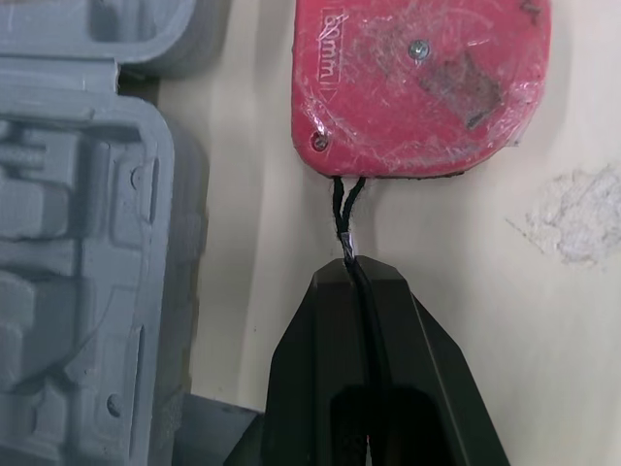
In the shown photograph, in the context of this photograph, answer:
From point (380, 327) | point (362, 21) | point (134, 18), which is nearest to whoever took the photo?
point (380, 327)

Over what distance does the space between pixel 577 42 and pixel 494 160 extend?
0.113ft

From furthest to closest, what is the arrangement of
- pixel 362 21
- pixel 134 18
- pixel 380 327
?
1. pixel 134 18
2. pixel 362 21
3. pixel 380 327

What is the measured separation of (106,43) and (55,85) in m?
0.02

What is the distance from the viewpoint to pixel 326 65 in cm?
8.8

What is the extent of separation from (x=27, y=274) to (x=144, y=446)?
0.192 feet

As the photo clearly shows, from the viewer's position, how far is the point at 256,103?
11.1 centimetres

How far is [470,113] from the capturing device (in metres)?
0.08

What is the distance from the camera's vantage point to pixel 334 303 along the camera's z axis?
0.237 feet

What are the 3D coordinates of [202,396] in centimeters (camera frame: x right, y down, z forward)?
(-3.4, 4.9, 11.7)

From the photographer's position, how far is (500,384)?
10.0 cm

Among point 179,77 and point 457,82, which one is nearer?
point 457,82

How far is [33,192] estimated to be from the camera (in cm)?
10.3

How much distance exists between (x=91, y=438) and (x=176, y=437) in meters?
0.03

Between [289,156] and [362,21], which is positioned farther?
[289,156]

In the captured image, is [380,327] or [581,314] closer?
[380,327]

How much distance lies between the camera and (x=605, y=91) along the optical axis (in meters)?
0.09

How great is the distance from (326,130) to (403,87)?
2.0cm

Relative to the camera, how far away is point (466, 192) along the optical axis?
102 mm

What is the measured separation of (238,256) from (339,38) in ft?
0.21

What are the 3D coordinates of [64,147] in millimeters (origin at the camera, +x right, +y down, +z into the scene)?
(-70, -25, 107)

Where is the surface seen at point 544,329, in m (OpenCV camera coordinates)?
(0.061, 0.024, 0.098)

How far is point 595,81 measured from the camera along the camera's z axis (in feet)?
0.31
